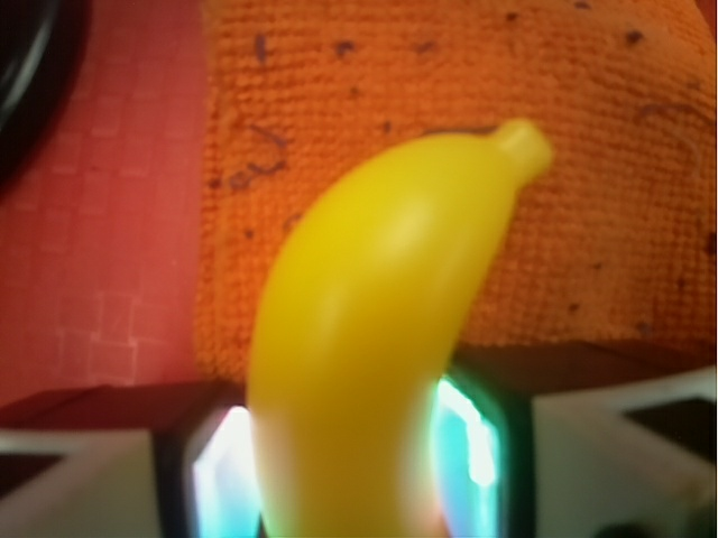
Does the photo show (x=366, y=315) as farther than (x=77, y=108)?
No

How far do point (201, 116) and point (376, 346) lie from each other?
57 mm

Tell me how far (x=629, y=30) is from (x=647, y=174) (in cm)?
2.2

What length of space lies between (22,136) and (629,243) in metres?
0.11

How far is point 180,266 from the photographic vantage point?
71mm

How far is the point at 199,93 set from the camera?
7.2 cm

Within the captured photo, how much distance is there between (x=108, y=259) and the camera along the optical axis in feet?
0.23

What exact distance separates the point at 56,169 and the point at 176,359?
47 mm

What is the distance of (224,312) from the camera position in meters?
0.06

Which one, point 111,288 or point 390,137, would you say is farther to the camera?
point 111,288

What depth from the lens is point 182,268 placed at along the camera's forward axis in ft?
0.23

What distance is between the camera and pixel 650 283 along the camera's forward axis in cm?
5.4

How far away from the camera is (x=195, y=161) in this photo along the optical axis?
7.1cm

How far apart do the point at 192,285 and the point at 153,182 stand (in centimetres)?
2.2

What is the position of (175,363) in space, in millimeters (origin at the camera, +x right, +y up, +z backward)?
(-32, -17, -70)

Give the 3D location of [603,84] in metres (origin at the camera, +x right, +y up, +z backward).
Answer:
(0.037, 0.027, -0.048)

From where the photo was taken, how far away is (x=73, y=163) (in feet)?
0.24

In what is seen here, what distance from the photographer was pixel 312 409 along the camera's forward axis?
0.164 ft

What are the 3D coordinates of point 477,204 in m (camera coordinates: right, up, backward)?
(0.017, 0.009, -0.047)

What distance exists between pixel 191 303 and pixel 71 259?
0.03 meters
